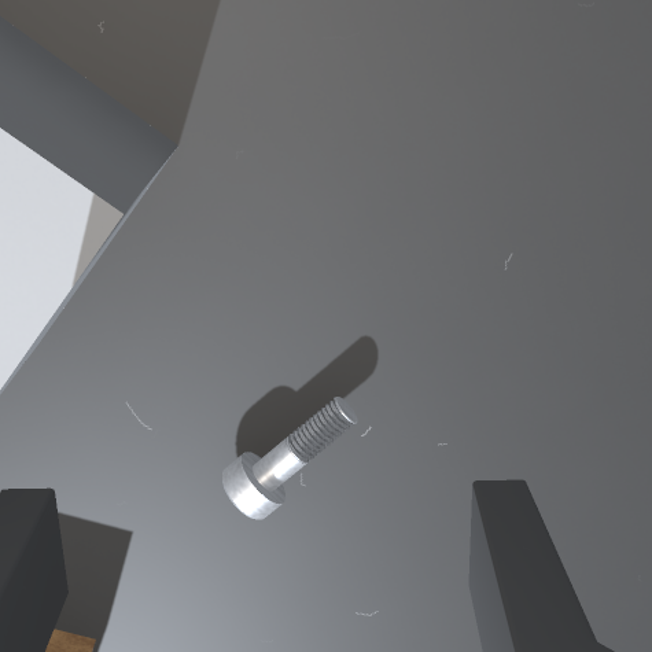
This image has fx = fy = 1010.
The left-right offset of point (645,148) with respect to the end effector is 8.0 cm to the right.
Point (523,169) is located 10.3 cm from the end effector's fingertips.
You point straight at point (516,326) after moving 5.4 cm to the right and 0.8 cm up.
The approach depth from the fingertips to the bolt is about 6.5 cm.
